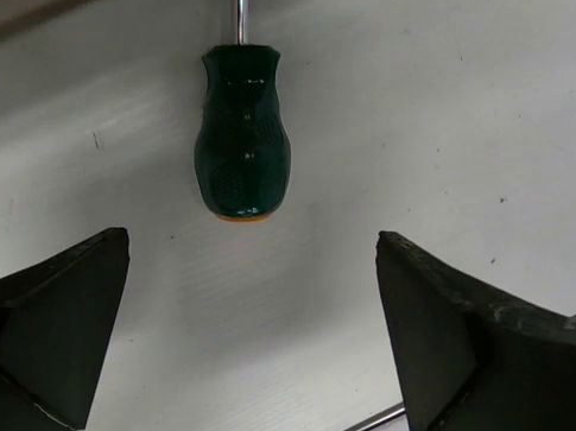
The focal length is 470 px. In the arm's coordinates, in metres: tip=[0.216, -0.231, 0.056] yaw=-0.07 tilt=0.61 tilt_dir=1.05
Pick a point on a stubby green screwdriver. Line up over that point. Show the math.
Stubby green screwdriver: pixel (242, 154)
Going straight down, the gripper lands at: (239, 223)
Error right in the picture ~ 0.001 m
Error up in the picture ~ 0.024 m
Picture right, in the arm's axes = (cos(yaw), sin(yaw)) = (cos(-0.07), sin(-0.07)) = (0.998, -0.070)
Picture up, in the arm's axes = (-sin(yaw), cos(yaw)) = (0.070, 0.998)
Move = error right * picture right + error up * picture up = 0.001 * (0.998, -0.070) + 0.024 * (0.070, 0.998) = (0.003, 0.024) m
Target = tip + move = (0.216, -0.231) + (0.003, 0.024) = (0.219, -0.207) m
Distance to move = sqrt(0.003**2 + 0.024**2) = 0.024 m
Lined up already (within 0.02 m)? 0.024 >= 0.02, so no
